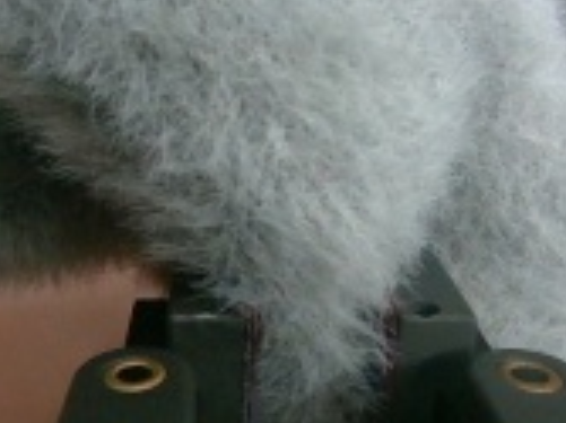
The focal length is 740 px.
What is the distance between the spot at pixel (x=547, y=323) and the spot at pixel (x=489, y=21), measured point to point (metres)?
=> 0.038 m.
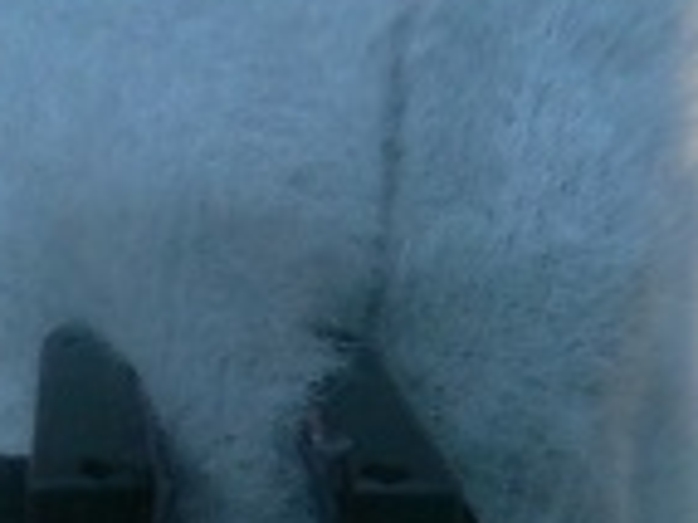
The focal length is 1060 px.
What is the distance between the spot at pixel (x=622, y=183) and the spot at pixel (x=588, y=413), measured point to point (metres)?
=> 0.023 m.
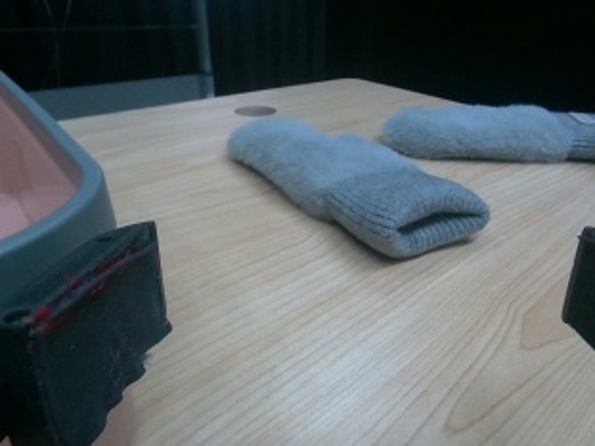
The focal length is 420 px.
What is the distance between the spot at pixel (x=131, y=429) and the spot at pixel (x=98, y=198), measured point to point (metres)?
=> 0.084 m.
